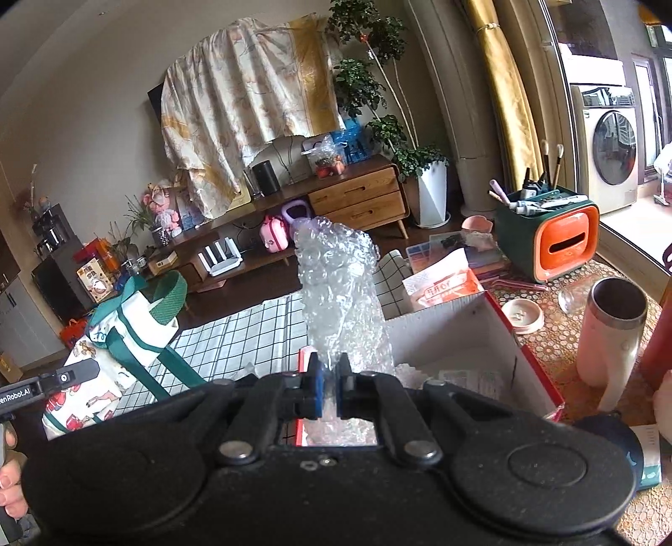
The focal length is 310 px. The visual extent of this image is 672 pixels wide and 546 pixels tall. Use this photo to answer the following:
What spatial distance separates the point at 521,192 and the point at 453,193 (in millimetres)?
1437

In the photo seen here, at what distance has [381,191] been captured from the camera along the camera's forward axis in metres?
1.642

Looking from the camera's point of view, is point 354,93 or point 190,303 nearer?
point 354,93

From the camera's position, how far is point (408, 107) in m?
1.530

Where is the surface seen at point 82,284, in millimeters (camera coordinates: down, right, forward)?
(-16, -1929, 1876)

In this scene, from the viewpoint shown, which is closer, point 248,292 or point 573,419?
point 573,419

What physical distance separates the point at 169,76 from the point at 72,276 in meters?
1.654

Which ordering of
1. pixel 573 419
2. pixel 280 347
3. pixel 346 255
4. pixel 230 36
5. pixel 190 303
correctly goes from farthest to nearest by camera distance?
pixel 190 303, pixel 230 36, pixel 280 347, pixel 573 419, pixel 346 255

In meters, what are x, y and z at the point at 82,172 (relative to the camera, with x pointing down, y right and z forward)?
(-0.877, -1.916, 1.734)

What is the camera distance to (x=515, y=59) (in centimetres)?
101.9

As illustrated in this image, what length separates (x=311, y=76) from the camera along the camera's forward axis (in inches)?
59.36

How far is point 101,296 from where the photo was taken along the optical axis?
1.950 m

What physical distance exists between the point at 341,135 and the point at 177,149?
0.975 meters

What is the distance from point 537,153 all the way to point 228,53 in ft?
5.826

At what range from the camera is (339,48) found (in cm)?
141.6

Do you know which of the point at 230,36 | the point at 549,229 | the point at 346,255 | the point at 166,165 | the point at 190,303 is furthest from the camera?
the point at 190,303

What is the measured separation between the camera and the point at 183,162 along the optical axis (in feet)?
5.290

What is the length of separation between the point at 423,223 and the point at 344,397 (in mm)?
1844

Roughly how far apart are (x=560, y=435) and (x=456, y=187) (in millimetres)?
1992

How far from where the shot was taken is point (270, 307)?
29.59 inches

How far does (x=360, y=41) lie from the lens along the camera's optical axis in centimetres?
129.4

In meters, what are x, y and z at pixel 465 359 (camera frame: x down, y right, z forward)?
(0.109, 0.201, 0.427)

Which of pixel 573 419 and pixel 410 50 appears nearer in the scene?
pixel 573 419
